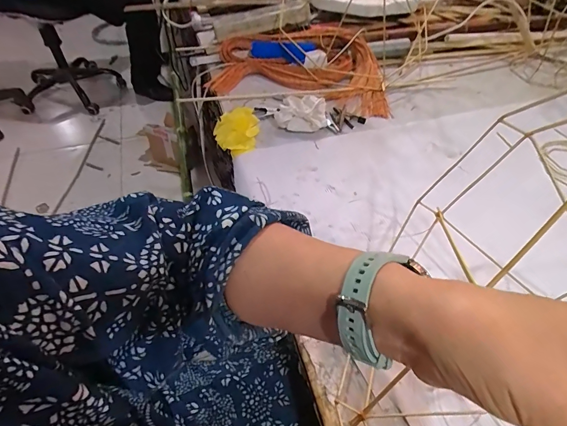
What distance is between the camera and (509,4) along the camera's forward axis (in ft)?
2.942

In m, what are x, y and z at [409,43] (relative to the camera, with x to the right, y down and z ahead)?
(0.301, -0.406, 0.843)

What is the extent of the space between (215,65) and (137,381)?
71.2 cm

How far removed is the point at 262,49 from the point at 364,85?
0.802 ft

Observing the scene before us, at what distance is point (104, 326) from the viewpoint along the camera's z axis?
231 mm

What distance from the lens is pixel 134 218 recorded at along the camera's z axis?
0.893ft

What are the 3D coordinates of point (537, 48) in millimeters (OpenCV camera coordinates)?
(621, -402, 858)

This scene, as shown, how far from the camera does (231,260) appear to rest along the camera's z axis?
24.3cm

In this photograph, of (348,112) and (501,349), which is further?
(348,112)

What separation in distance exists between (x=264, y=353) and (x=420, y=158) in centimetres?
43.1

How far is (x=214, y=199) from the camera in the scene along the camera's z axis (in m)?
0.280

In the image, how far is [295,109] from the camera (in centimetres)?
65.6

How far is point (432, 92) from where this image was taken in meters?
0.779

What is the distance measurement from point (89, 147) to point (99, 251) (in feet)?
6.000

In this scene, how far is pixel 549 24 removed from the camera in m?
0.876

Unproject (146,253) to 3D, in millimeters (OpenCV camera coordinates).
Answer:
(-95, 28, 243)

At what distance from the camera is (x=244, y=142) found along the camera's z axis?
25.13 inches

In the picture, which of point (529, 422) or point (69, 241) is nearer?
point (529, 422)

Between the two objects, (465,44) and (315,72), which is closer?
(315,72)

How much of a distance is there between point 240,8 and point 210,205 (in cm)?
101.4

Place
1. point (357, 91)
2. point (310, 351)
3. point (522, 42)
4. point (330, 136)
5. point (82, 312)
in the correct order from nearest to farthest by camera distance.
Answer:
point (82, 312)
point (310, 351)
point (330, 136)
point (357, 91)
point (522, 42)

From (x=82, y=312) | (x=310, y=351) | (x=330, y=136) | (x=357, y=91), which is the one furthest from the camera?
(x=357, y=91)

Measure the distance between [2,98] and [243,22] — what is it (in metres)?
1.742
